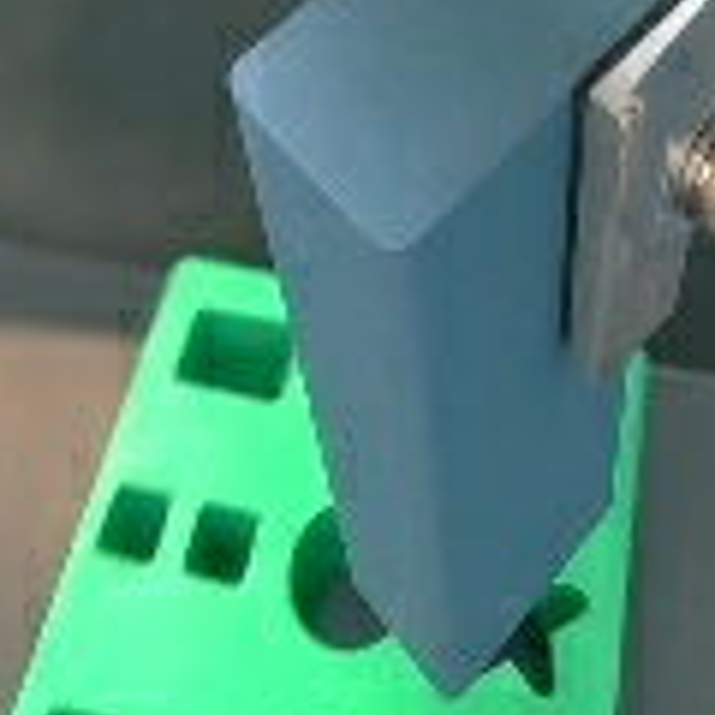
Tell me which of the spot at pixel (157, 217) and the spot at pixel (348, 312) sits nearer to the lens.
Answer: the spot at pixel (348, 312)
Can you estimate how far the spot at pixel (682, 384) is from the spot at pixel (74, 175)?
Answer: about 33.1 cm
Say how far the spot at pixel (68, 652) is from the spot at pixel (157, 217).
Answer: about 19.6 cm
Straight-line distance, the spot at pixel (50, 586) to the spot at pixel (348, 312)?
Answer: about 36.7 cm
